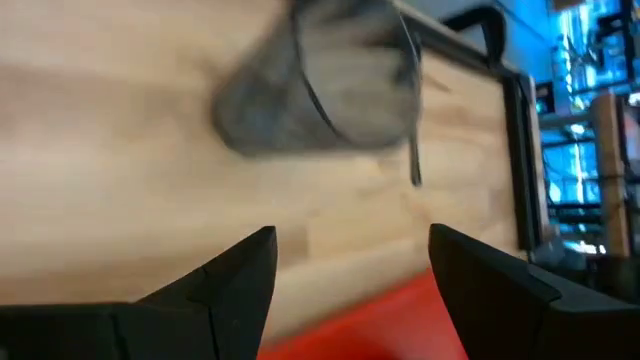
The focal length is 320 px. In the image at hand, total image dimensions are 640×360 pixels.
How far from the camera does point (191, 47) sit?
212mm

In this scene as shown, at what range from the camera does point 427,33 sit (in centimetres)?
39.1

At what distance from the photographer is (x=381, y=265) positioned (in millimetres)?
323

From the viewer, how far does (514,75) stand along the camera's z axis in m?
0.576

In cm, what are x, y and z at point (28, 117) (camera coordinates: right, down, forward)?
(-14.4, -3.2, 15.6)

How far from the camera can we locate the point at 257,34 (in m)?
0.246

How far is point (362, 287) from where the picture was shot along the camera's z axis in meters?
0.302

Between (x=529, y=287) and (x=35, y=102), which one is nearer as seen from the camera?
(x=529, y=287)

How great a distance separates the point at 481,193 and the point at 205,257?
0.422 meters

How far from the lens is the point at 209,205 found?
0.213m

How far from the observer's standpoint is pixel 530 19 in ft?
11.281

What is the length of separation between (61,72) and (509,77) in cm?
62.5

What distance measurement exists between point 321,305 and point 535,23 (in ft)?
14.543

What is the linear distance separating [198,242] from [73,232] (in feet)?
0.214

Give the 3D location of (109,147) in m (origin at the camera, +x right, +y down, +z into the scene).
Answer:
(-0.118, -0.020, 0.178)

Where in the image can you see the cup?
[321, 85]

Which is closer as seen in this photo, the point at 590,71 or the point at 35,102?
the point at 35,102
